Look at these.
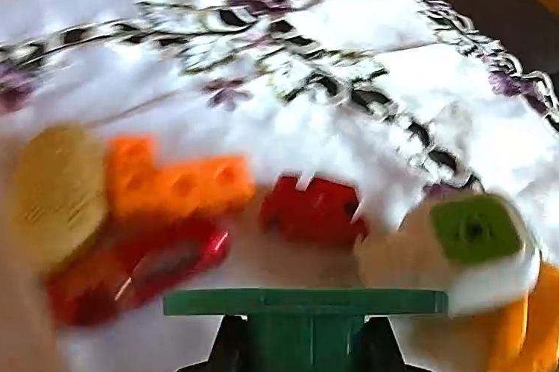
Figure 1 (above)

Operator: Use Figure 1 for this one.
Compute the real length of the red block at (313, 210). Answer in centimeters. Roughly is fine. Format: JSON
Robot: {"answer_cm": 5}
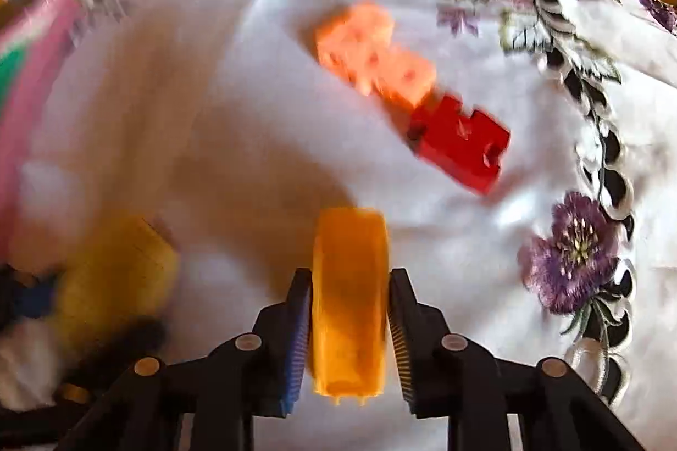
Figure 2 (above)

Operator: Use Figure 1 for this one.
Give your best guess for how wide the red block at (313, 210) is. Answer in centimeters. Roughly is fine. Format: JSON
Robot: {"answer_cm": 3}
